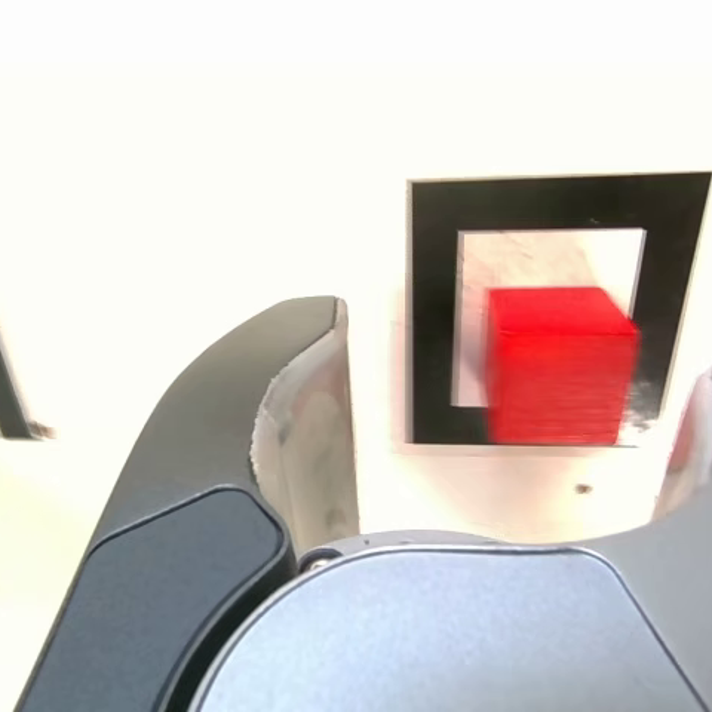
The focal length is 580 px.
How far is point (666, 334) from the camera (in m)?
0.21
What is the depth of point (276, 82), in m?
0.18
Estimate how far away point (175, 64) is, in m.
0.19
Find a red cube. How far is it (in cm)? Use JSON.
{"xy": [561, 344], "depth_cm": 17.2}
